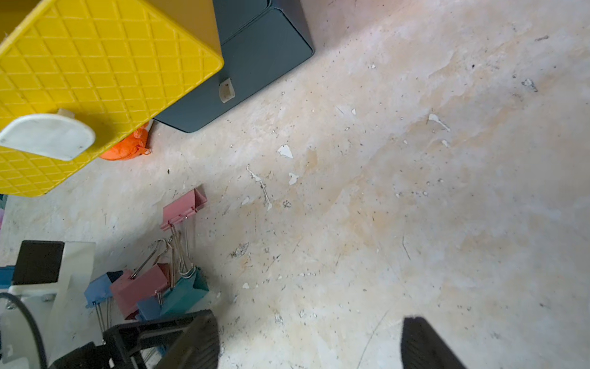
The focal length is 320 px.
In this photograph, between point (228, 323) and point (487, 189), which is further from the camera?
point (228, 323)

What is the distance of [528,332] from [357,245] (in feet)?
0.376

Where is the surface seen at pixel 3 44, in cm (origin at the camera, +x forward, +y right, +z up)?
(13.0, -12.1, 5.5)

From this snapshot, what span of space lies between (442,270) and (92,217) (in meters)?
0.459

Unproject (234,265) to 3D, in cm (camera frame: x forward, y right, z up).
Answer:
(31.4, -5.7, -7.1)

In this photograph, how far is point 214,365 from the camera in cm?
10.1

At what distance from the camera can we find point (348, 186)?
0.879 feet

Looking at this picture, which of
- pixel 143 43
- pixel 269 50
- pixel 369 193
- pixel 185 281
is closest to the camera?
pixel 143 43

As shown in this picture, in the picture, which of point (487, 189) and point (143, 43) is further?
point (487, 189)

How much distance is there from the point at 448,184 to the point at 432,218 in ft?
0.085

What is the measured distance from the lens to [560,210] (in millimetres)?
193

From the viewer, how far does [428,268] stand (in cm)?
22.6

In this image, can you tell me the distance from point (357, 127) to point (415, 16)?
10.4 cm

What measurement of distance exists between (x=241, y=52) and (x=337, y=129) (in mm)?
110

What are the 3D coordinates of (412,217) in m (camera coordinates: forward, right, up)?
(0.237, 0.088, -0.022)

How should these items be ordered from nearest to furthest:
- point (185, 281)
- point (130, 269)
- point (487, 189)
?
point (487, 189) → point (185, 281) → point (130, 269)

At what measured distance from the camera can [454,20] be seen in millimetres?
246

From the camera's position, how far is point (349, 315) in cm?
24.8

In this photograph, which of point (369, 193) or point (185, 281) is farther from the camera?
point (185, 281)

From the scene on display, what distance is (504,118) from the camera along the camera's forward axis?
8.52 inches

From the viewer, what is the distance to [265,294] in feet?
0.952

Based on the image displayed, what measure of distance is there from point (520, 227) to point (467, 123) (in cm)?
7.5

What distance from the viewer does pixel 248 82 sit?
0.323m
